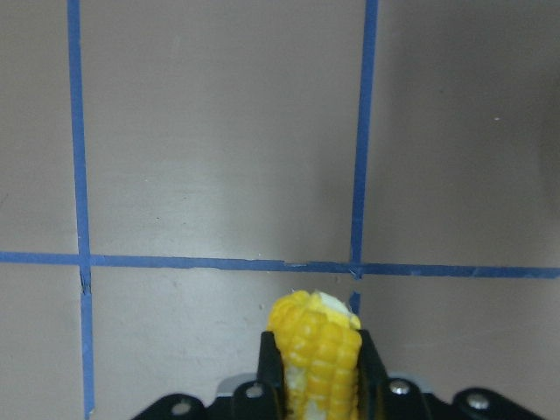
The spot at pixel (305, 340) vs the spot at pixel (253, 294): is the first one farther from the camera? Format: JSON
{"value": false}

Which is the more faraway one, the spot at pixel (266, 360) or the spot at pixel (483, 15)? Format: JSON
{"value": "spot at pixel (483, 15)"}

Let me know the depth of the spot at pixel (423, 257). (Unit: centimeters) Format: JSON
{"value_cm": 35.4}

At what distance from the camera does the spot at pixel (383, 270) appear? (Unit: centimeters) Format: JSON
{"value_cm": 35.6}

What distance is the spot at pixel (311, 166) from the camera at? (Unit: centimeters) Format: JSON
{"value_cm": 34.3}

